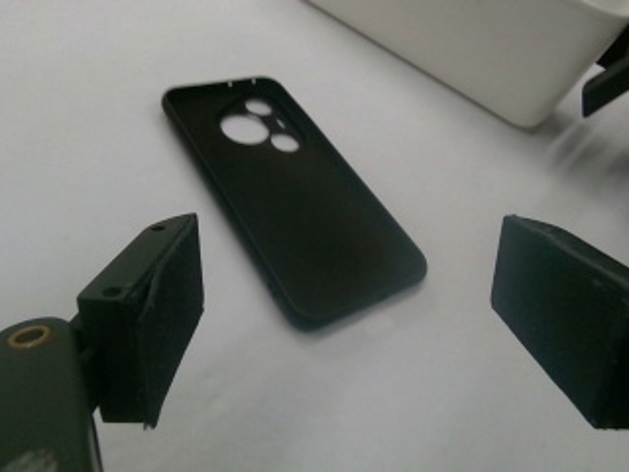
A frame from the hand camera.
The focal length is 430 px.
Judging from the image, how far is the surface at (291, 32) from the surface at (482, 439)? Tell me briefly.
Around 13 inches.
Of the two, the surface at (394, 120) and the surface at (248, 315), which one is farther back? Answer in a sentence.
The surface at (394, 120), it's more distant.
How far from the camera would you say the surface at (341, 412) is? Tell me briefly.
6 inches from the camera.
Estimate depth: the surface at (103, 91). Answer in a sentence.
That's 10 inches.
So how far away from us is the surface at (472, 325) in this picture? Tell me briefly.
Maybe 8 inches.
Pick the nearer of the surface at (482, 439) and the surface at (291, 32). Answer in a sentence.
That's the surface at (482, 439).
